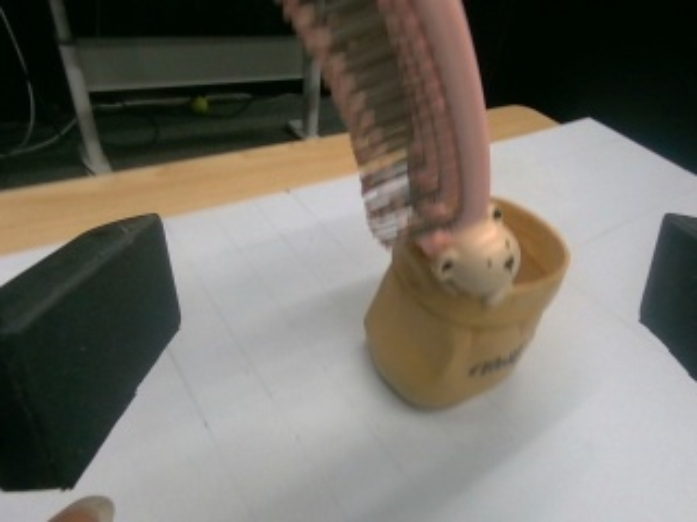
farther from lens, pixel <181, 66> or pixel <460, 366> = pixel <181, 66>
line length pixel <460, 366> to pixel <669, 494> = 12 cm
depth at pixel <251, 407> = 22 cm
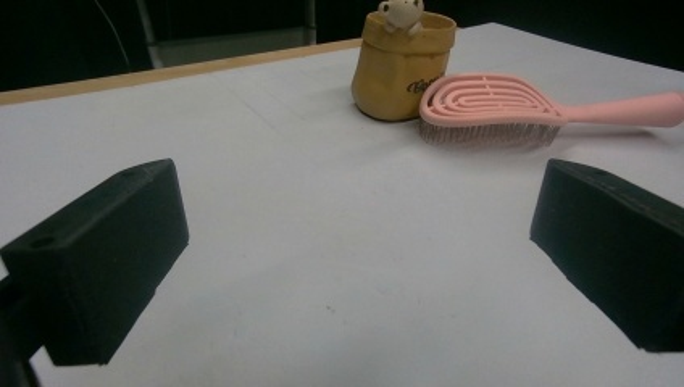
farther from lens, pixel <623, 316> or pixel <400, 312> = pixel <400, 312>
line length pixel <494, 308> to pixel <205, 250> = 15 cm
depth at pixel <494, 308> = 17 cm
